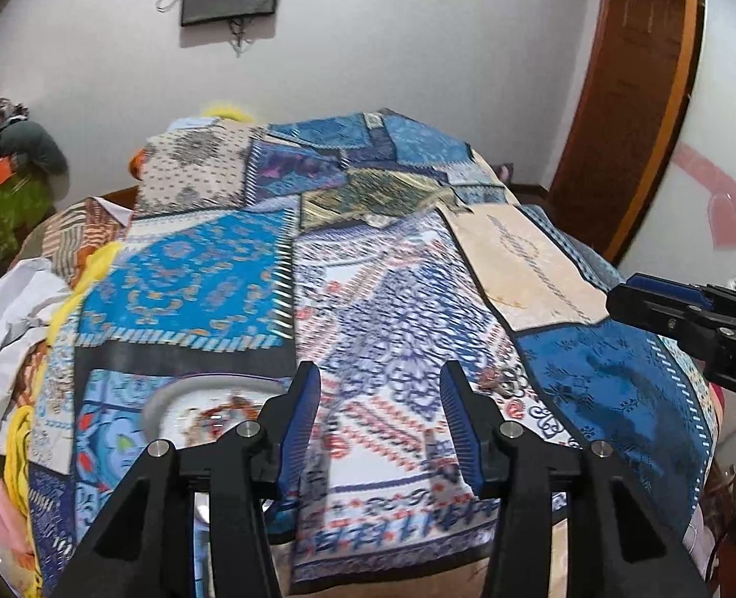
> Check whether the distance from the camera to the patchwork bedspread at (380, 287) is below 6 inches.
no
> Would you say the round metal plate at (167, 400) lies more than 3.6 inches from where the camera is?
yes
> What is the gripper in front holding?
Nothing; its jaws are empty.
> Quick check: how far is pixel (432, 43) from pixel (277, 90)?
30.8 inches
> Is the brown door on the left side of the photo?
No, it's on the right.
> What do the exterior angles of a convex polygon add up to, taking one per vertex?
They always add up to 360 degrees.
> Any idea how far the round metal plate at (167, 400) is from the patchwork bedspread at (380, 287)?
7.6 inches
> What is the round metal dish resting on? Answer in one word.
Bedspread
